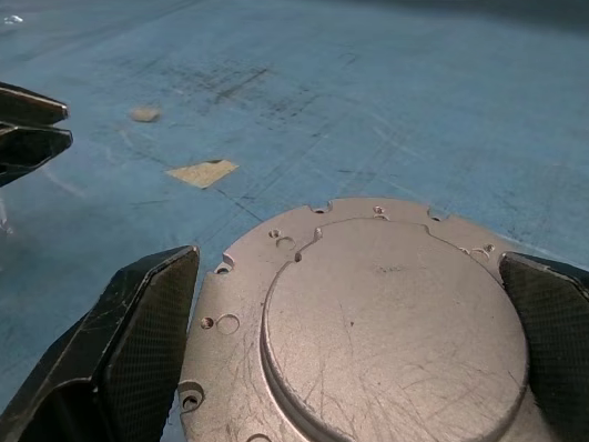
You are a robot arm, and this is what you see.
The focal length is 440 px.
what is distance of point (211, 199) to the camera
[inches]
Measured from the camera, point (211, 199) is 8.2 in away.
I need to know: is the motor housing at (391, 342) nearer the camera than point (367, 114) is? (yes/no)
yes
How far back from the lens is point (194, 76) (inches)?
In camera coordinates, point (194, 76) has a depth of 12.5 in.
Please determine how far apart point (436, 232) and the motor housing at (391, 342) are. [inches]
A string stretched from point (436, 232) to the motor housing at (391, 342) would measure 1.6 in.
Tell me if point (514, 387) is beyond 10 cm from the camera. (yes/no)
no
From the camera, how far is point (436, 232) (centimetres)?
Point (436, 232) is at a depth of 11.3 cm.
